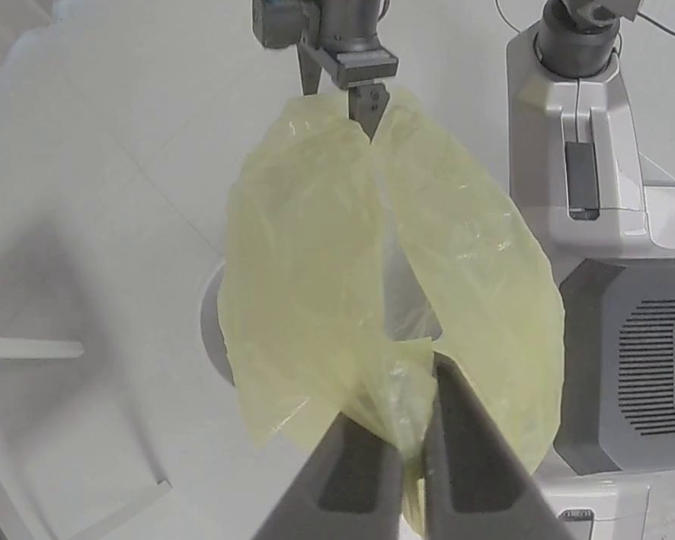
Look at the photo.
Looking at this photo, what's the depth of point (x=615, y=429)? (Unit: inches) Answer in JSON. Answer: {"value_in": 9.8}
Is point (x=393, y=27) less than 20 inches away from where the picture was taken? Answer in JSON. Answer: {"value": false}
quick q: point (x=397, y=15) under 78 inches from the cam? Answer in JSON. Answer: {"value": true}
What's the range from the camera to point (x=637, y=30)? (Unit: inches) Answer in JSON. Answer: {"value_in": 34.3}
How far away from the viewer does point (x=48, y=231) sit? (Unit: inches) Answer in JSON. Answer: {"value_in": 33.5}
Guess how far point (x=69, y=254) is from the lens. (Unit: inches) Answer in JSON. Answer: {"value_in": 33.1}
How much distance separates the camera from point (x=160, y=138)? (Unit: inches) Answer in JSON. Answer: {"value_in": 33.8}
